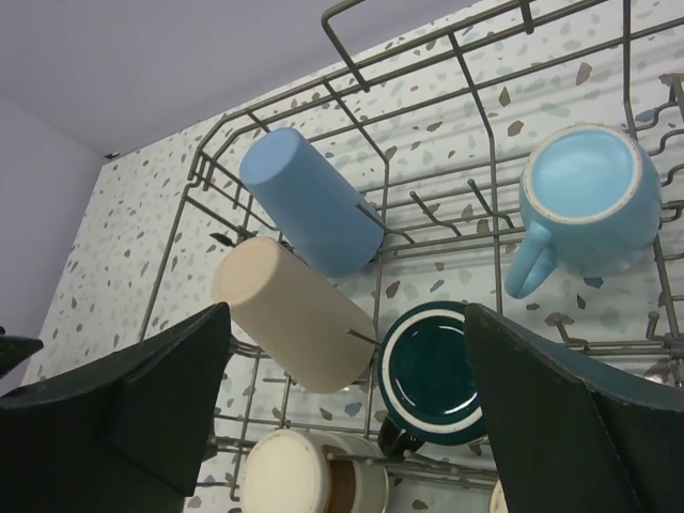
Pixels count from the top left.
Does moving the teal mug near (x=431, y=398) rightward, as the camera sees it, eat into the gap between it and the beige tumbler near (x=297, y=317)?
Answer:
no
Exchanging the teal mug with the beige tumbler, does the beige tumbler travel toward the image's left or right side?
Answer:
right
